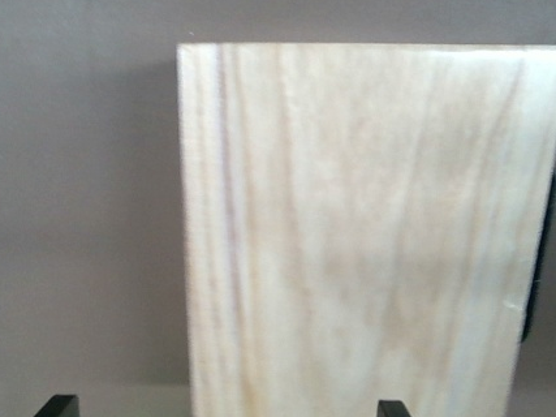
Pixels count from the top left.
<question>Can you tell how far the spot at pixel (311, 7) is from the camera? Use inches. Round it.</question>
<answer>21 in from the camera.</answer>
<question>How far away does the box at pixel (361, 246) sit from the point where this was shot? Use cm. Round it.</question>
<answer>That's 37 cm.</answer>
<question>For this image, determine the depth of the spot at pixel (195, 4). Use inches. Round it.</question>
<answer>21 in, roughly.</answer>
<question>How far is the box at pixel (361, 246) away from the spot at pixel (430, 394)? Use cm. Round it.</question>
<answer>Looks like 14 cm.</answer>
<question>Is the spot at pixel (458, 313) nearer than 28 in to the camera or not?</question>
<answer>Yes</answer>
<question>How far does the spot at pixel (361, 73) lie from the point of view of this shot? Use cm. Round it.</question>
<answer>Depth: 34 cm.</answer>
